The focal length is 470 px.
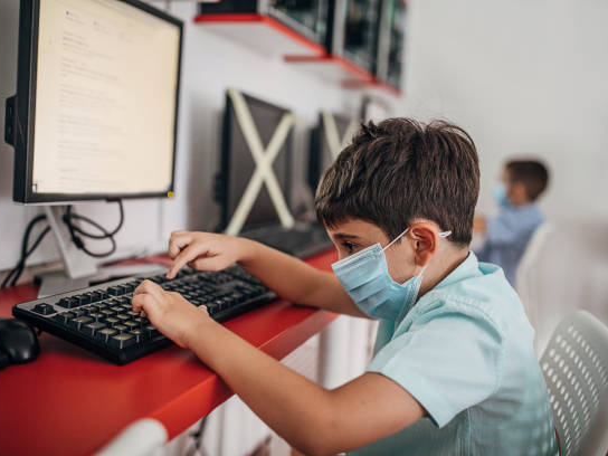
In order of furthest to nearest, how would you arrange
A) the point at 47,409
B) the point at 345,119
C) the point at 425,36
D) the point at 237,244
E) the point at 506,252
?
the point at 425,36, the point at 506,252, the point at 345,119, the point at 237,244, the point at 47,409

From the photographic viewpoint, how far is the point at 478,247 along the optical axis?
2.74m

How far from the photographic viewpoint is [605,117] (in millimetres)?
2875

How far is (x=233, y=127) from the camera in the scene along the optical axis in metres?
1.17

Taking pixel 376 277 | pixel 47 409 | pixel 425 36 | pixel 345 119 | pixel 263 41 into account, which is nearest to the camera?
pixel 47 409

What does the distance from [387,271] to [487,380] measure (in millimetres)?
196

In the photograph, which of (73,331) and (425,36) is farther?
(425,36)

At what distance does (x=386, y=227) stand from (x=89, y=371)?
401 millimetres

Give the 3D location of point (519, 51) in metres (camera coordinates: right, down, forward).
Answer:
(1.35, -1.10, 3.02)

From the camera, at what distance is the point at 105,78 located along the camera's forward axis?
2.56ft

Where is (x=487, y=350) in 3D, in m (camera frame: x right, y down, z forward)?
(0.20, 0.13, 0.53)

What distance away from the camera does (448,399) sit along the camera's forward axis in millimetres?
493

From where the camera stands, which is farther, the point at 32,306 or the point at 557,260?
the point at 557,260

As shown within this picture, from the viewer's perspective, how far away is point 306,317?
2.40 feet

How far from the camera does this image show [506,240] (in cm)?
253

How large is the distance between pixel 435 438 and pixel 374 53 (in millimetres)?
1752

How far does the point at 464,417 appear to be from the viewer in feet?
1.99

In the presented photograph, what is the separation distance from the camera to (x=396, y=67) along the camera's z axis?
2.36 m

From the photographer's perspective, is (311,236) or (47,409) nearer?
(47,409)

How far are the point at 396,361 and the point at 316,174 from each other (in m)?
1.31

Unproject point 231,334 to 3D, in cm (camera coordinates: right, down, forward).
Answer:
(-8, 12, 53)

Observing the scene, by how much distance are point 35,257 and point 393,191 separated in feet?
2.10

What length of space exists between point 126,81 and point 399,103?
2543 mm
